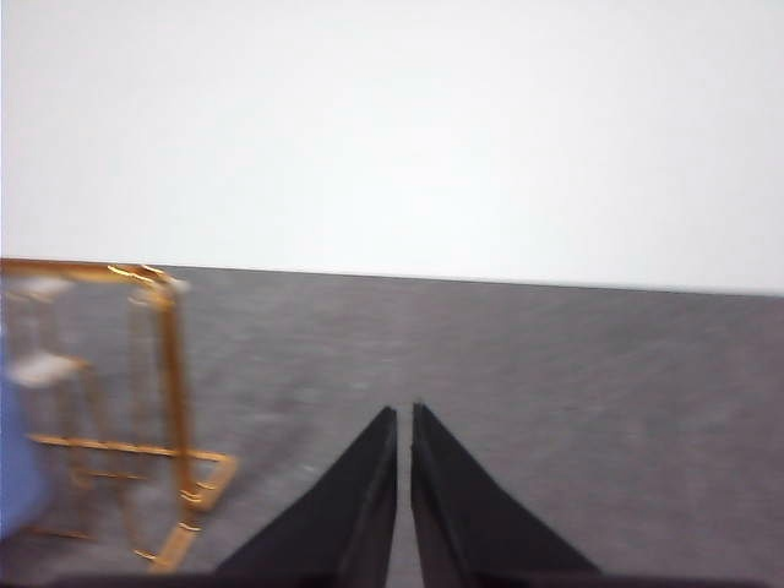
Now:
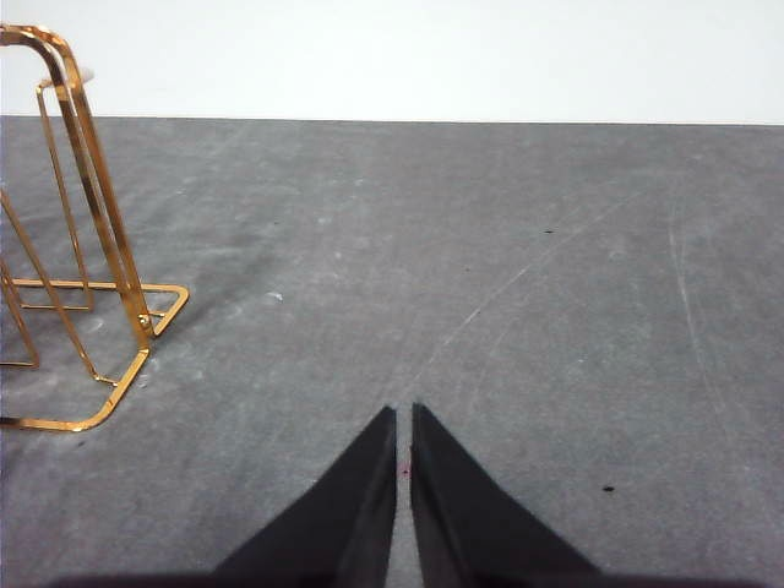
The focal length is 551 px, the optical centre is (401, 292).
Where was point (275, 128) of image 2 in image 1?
[320, 282]
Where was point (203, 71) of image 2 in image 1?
[261, 232]
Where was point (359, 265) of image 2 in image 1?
hidden
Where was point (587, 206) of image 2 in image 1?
[605, 381]
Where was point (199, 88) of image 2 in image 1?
[256, 246]
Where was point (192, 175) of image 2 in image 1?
[244, 332]
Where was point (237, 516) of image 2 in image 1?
out of view
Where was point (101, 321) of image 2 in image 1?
[151, 491]
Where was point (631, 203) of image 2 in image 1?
[647, 381]
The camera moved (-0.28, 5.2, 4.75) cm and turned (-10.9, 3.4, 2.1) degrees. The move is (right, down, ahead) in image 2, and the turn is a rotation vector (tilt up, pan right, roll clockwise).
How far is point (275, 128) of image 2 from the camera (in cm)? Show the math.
Same point in image 1: (320, 282)
Lens distortion: small
Corrected for the turn = (320, 282) rotated by (10.9, -3.4, -2.1) degrees = (282, 179)
Parallax in y = 179 - 128 = 51 px
Pixels from centre = 179 - 292 = -113 px
Depth = (focal length * move down - pixels from centre * move ahead) / parallax = (551 * 5.2 - (-113) * 4.75) / 51 = (2865.2 - (-536.75)) / 51 = 3401.95 / 51 = 66.7 cm
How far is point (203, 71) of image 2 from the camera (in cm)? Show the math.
Same point in image 1: (261, 232)
Lens distortion: small
Corrected for the turn = (261, 232) rotated by (10.9, -3.4, -2.1) degrees = (215, 126)
Parallax in y = 126 - 71 = 55 px
Pixels from centre = 126 - 292 = -166 px
Depth = (focal length * move down - pixels from centre * move ahead) / parallax = (551 * 5.2 - (-166) * 4.75) / 55 = (2865.2 - (-788.5)) / 55 = 3653.7 / 55 = 66.4 cm
